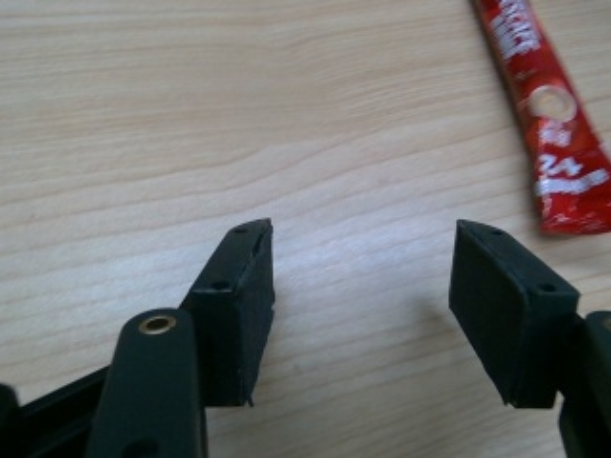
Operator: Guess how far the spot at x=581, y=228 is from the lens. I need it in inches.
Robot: 4.7 inches
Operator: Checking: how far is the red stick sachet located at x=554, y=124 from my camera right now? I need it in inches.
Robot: 5.1 inches
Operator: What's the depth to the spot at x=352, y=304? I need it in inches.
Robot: 4.6 inches
